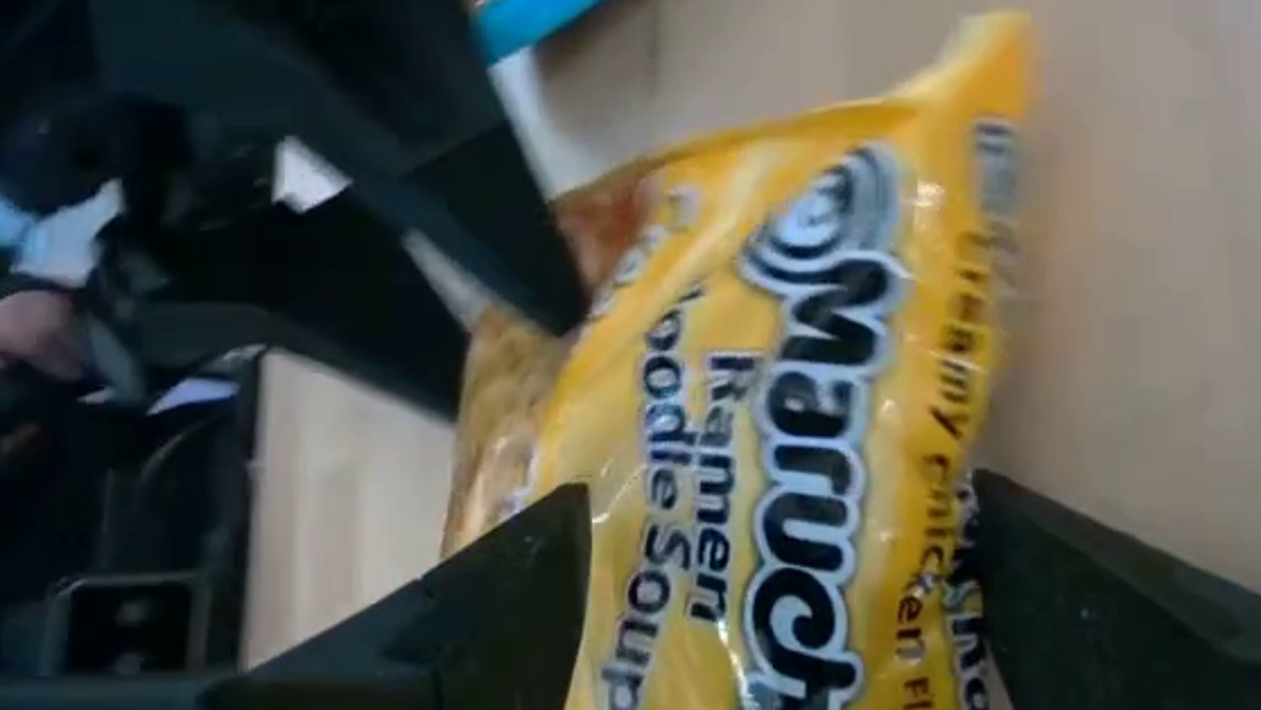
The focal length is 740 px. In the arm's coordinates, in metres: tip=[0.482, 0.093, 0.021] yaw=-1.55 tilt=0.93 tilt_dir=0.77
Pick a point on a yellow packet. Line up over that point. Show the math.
Yellow packet: pixel (769, 419)
Where the gripper would land: (770, 522)
Gap right in the image: about 0.010 m
Gap up in the image: about 0.012 m
Image right, in the arm's axes = (cos(yaw), sin(yaw)) = (cos(-1.55), sin(-1.55)) = (0.021, -1.000)
Image up, in the arm's axes = (-sin(yaw), cos(yaw)) = (1.000, 0.021)
Move = gap right * image right + gap up * image up = 0.010 * (0.021, -1.000) + 0.012 * (1.000, 0.021) = (0.012, -0.010) m
New position = tip + move = (0.482, 0.093) + (0.012, -0.010) = (0.494, 0.083) m
Length of the move = sqrt(0.012^2 + (-0.010)^2) = 0.016 m
Lined up to begin with (within 0.02 m)? 0.016 < 0.02, so yes
